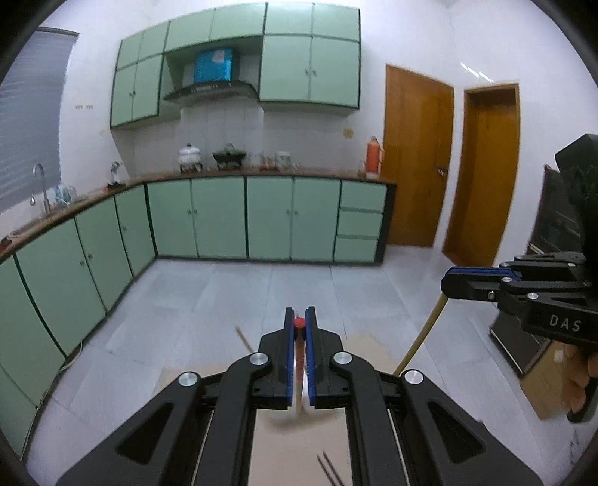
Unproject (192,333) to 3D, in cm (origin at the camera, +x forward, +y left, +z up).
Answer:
(120.1, 63.0, -46.9)

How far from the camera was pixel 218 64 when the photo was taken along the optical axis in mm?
1384

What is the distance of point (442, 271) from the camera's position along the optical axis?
2023 millimetres

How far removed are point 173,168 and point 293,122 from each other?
1333mm

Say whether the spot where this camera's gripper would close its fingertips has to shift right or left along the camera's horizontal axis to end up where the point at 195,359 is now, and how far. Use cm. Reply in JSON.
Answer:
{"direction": "left", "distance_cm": 54.5}

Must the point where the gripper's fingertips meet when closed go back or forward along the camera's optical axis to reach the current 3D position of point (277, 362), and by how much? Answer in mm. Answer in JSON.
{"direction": "back", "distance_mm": 49}

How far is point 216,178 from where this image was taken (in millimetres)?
1635

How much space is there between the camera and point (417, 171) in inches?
83.41

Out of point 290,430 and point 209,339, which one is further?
point 209,339

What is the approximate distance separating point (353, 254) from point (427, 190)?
1.226 metres

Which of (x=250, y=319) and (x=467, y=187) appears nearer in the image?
(x=250, y=319)

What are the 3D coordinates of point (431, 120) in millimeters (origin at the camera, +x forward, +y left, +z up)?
(1843, -1416, 1431)

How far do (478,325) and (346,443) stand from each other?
158.5cm

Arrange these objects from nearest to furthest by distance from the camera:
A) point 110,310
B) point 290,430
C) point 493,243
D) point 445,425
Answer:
1. point 445,425
2. point 290,430
3. point 110,310
4. point 493,243

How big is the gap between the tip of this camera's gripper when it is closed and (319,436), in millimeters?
389

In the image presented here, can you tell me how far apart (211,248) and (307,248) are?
33.05 inches

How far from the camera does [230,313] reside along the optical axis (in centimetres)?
139.2

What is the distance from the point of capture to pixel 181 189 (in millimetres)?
1662

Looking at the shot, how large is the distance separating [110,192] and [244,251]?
1228 mm

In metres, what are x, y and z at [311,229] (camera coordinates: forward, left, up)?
(1.843, -0.107, 0.202)

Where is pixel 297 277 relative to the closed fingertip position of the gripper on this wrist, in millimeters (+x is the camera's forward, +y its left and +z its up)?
(1698, 7, -149)

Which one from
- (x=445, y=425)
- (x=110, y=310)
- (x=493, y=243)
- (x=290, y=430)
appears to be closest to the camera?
(x=445, y=425)

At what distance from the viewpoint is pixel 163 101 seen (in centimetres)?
144.6

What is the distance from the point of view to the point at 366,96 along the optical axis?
1782 millimetres

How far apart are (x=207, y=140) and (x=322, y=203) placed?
52.71 inches

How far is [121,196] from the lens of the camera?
4.325ft

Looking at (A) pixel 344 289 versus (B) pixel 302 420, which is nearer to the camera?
(B) pixel 302 420
